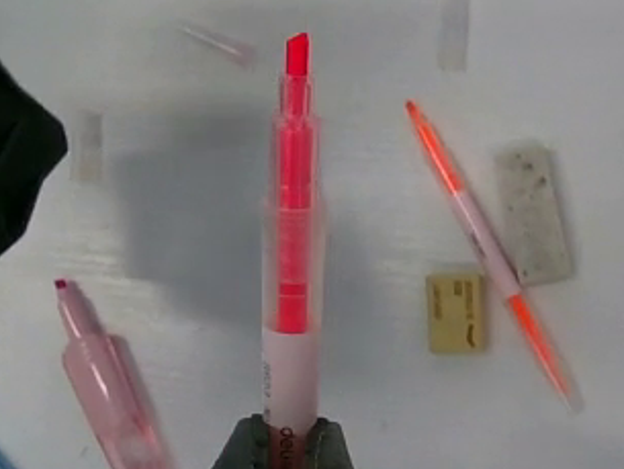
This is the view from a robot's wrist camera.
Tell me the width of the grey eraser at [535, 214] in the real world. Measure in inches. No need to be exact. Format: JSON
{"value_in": 1}
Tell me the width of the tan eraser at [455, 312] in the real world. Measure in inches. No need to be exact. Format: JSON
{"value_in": 1}
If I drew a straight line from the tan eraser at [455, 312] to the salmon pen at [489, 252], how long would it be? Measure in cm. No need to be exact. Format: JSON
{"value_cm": 3}
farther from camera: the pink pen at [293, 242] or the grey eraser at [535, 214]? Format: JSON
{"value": "grey eraser"}
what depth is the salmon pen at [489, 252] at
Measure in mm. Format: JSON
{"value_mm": 328}
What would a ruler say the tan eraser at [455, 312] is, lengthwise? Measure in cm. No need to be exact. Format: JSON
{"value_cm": 3}
